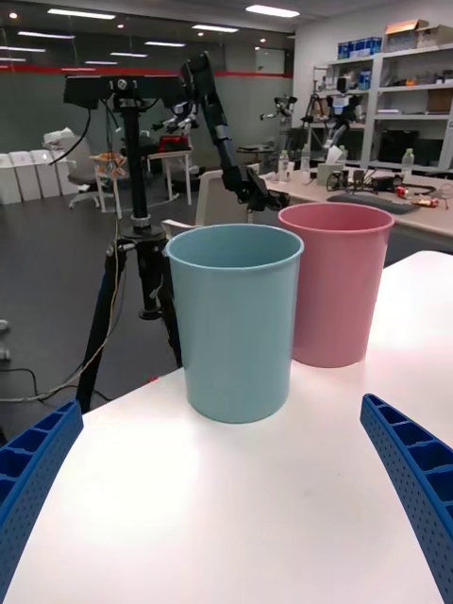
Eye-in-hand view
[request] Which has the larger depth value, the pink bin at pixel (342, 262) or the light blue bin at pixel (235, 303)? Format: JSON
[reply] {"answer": "pink bin"}
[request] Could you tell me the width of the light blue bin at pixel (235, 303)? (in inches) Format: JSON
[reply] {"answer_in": 5.5}
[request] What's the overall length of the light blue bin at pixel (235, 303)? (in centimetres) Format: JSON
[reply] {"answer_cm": 26.4}
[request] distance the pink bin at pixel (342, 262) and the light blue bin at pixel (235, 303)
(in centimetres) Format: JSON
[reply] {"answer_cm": 18.4}
